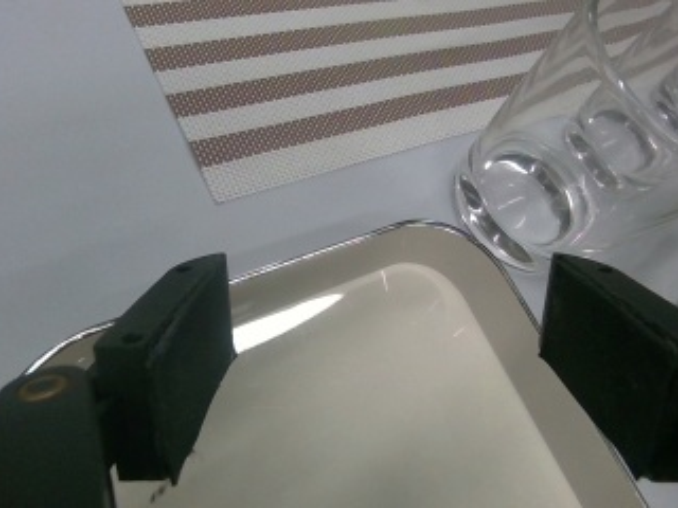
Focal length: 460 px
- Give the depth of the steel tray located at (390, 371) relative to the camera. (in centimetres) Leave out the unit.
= 15.2
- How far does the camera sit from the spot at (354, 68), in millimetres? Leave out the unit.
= 204
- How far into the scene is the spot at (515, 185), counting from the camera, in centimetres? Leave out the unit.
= 17.7
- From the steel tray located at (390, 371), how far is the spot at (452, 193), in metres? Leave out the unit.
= 0.082
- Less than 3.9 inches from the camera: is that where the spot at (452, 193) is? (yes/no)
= no
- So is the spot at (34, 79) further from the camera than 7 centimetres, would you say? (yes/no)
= yes
